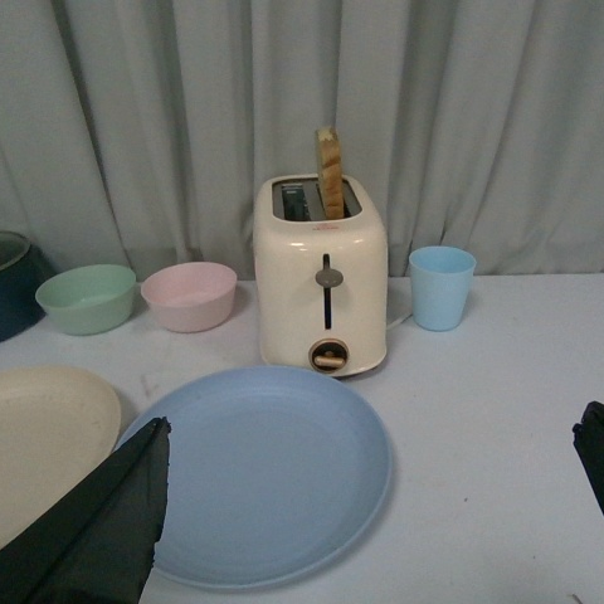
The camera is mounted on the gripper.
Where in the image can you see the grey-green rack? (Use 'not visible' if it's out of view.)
not visible

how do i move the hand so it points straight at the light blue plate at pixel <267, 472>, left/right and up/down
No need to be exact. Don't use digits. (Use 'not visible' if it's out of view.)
left by five centimetres, down by twenty-seven centimetres

